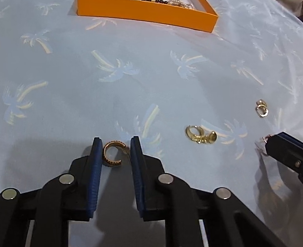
Could you estimate how much farther the pale blue palm-print cloth at pixel 54,65 is from the camera than pixel 17,211?
[a] 103 millimeters
[b] 226 millimeters
a
Which lies at a shorter distance from the camera: pixel 192,23 or pixel 126,95?
[a] pixel 192,23
[b] pixel 126,95
b
need distance pixel 192,23 to the pale blue palm-print cloth at pixel 54,65
[a] 101 millimeters
[b] 200 millimeters
b
Estimate, in the real 3D scene, the distance from pixel 126,95 to pixel 165,59.
[a] 134 millimeters
[b] 70 millimeters
b
How much distance separates the camera from pixel 238,0?
[a] 873 millimeters
[b] 581 millimeters
[c] 386 millimeters
[d] 1312 millimeters
c
Tell me the distance from the viewpoint to pixel 83,66.
[a] 301 millimeters
[b] 545 millimeters
[c] 92 millimeters
[d] 166 millimeters
d
How far away does pixel 112,31 sit from the point where this was shot?
[a] 208 millimeters
[b] 106 millimeters
a
Let me know the depth of pixel 165,59.
[a] 805 millimeters
[b] 98 millimeters
[c] 198 millimeters
[d] 400 millimeters
c
